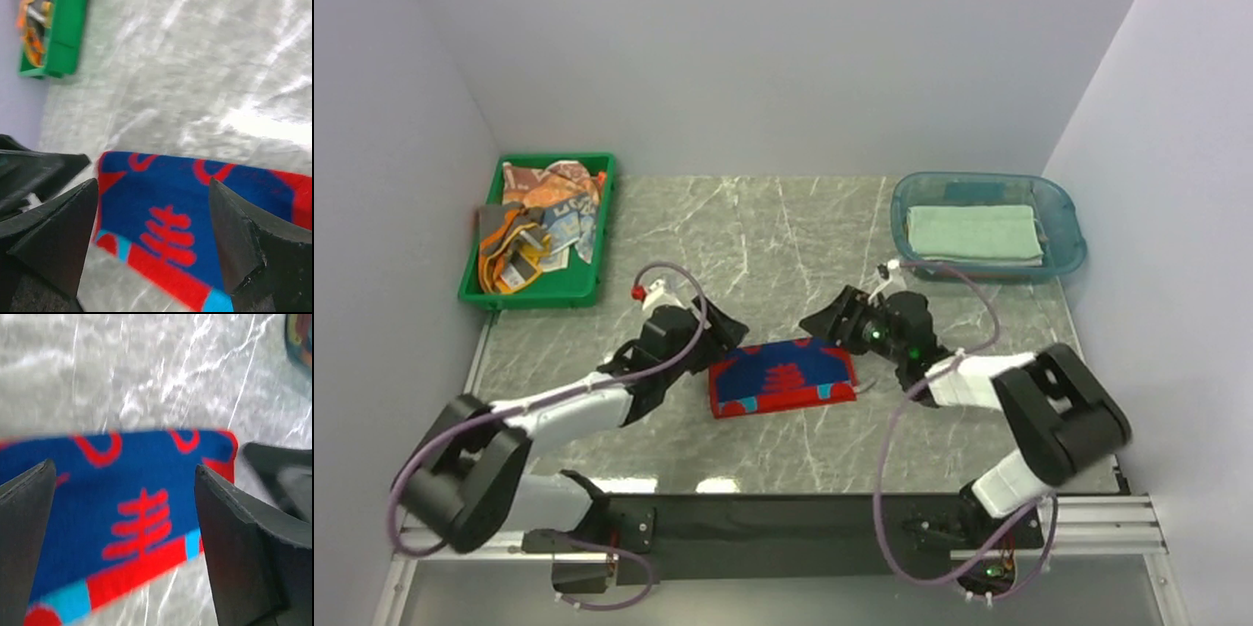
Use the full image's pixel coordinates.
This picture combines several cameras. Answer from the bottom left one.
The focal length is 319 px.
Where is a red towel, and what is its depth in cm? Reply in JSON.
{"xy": [97, 516], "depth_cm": 21.8}
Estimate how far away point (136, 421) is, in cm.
25.9
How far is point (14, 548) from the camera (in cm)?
10.3
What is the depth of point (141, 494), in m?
0.245
